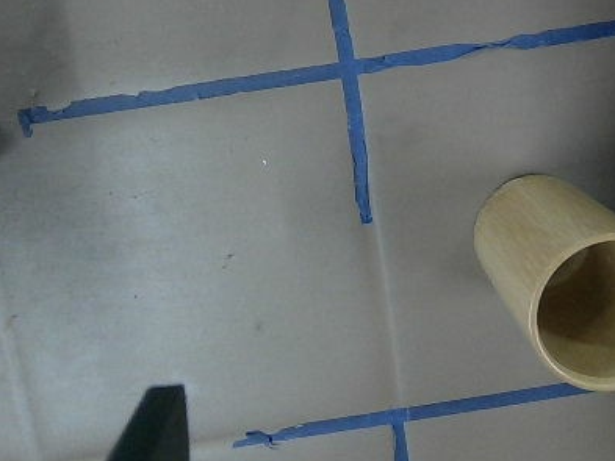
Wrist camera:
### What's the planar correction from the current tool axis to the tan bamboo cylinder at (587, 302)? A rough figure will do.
The gripper should go 0.13 meters right and 0.07 meters down.

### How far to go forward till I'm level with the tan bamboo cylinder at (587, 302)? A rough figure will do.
0.27 meters or so.

